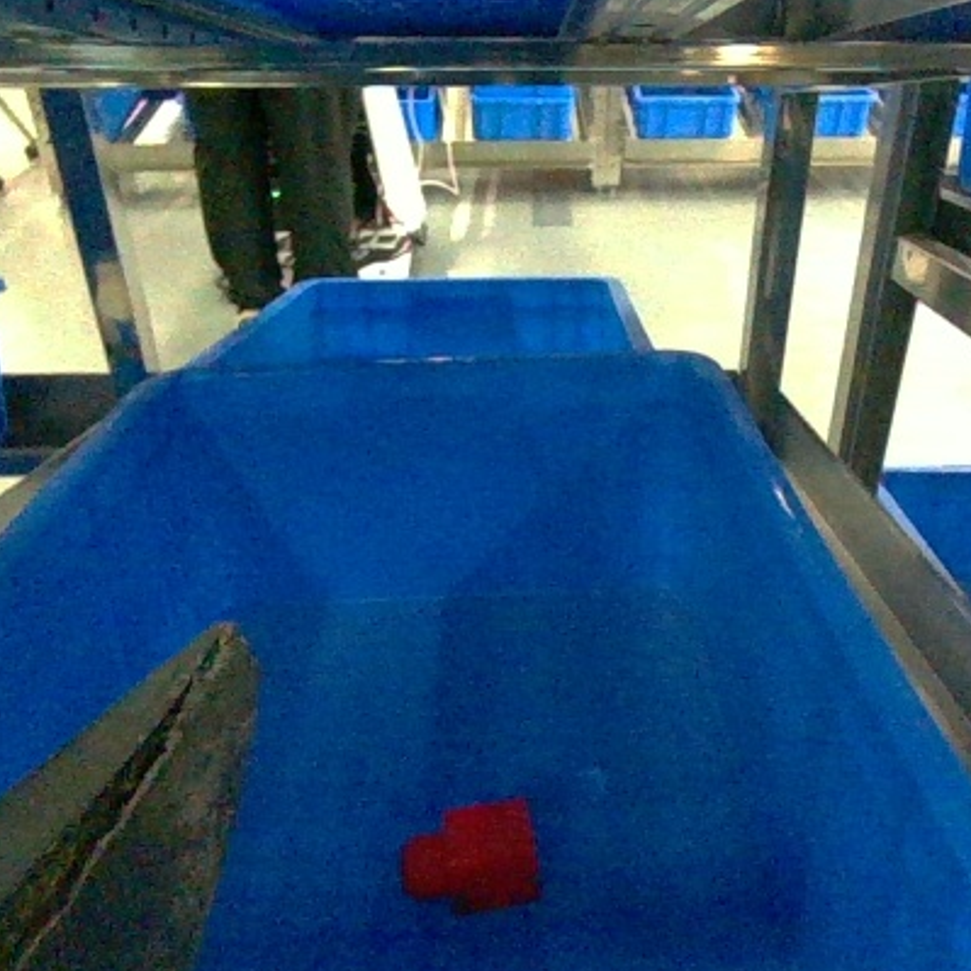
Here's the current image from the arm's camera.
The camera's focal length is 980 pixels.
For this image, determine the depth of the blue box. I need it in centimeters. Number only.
32.3
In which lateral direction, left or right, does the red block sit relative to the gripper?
left
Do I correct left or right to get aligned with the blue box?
right
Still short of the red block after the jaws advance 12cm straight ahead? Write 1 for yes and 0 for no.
1
